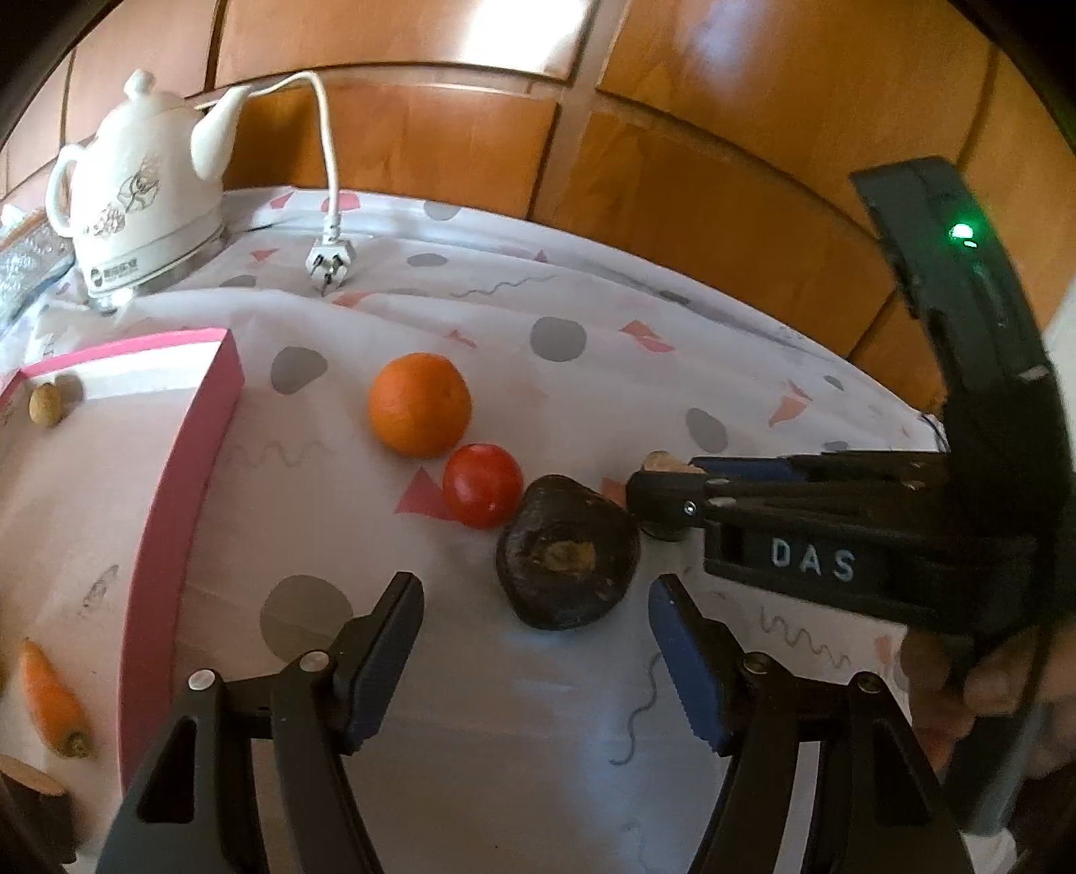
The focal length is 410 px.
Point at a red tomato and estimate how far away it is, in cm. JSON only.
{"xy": [483, 485], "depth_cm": 13.7}
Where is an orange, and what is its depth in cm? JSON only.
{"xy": [419, 403], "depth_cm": 14.0}
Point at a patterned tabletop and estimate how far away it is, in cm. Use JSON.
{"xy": [605, 376], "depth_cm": 22.4}
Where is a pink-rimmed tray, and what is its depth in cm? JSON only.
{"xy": [181, 485], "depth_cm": 9.9}
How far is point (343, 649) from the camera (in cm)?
7.4
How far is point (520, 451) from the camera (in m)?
0.177
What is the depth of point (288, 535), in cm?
12.1
